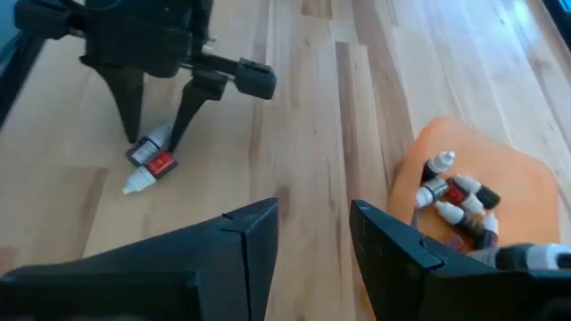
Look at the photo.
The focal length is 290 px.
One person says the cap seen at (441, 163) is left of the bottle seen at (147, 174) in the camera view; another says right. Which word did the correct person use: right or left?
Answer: Right.
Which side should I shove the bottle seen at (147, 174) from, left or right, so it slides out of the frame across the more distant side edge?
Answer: Left.
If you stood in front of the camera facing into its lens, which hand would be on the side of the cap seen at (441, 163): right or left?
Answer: Left.
